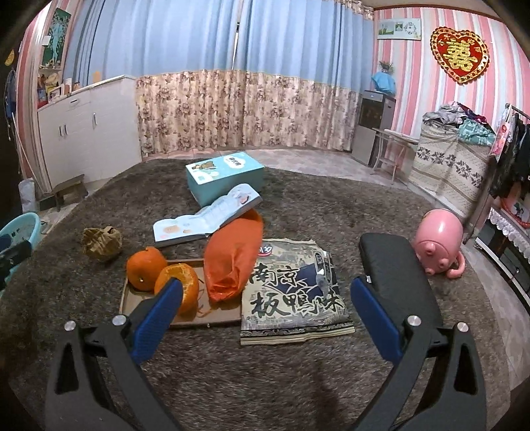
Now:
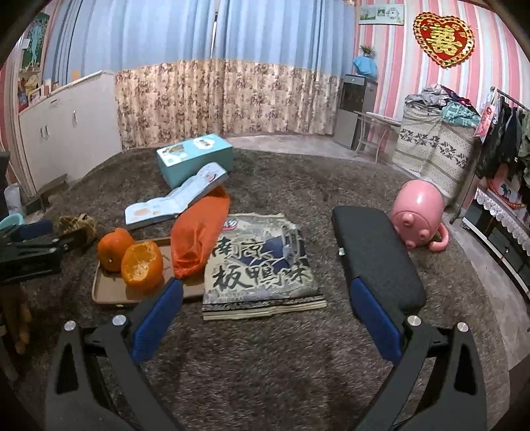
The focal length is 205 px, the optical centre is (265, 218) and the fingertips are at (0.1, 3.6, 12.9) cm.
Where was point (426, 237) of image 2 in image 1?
[445, 266]
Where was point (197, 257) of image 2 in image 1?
[235, 283]
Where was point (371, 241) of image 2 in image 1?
[396, 269]
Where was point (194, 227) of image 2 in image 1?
[231, 253]
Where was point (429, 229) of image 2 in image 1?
[448, 258]
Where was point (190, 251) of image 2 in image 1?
[227, 277]
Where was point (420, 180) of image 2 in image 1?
[440, 207]
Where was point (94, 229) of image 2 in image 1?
[120, 243]
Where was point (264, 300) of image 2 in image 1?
[301, 327]
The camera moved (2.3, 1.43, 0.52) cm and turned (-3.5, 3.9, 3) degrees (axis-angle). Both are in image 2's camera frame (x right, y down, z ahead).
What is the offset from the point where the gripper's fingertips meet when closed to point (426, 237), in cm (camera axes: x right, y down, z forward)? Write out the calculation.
Match in image 1: (445, 266)
Lens distortion: too large to triangulate
Depth ~ 19.5 cm
Right of the camera ~ 20.1 cm
Down from the camera ~ 2.5 cm
From the fingertips = (right, down, depth) - fingertips = (20.1, 2.5, 19.5) - (0.1, 3.6, 12.9) = (20.0, -1.1, 6.6) cm
Between the fingers? no
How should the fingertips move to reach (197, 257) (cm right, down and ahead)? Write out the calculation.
Match in image 1: (235, 283)
Lens distortion: too large to triangulate
Depth ~ 16.5 cm
Right of the camera ~ -5.7 cm
Down from the camera ~ 3.3 cm
From the fingertips = (right, down, depth) - fingertips = (-5.7, 3.3, 16.5) - (0.1, 3.6, 12.9) = (-5.8, -0.3, 3.6) cm
Between the fingers? no
